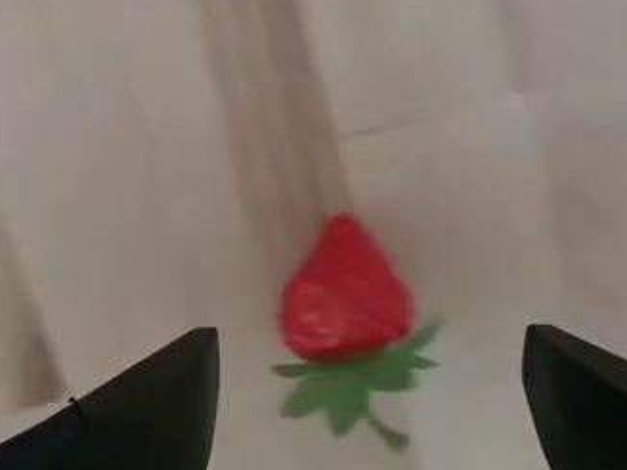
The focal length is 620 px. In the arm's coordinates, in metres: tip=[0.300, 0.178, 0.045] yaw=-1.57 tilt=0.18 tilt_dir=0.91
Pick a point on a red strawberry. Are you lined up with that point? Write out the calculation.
Red strawberry: pixel (348, 300)
Going straight down, the gripper lands at: (377, 301)
Gap right in the image ≈ -0.006 m
Gap up in the image ≈ 0.000 m
Image right, in the arm's axes = (cos(yaw), sin(yaw)) = (cos(-1.57), sin(-1.57)) = (0.001, -1.000)
Image up, in the arm's axes = (-sin(yaw), cos(yaw)) = (1.000, 0.001)
Move = gap right × image right + gap up × image up = -0.006 × (0.001, -1.000) + 0.000 × (1.000, 0.001) = (0.000, 0.006) m
Target = tip + move = (0.300, 0.178) + (0.000, 0.006) = (0.300, 0.184) m
Length of the move = √(0.000² + 0.006²) = 0.006 m
Lined up (within 0.02 m)? 0.006 < 0.02, so yes
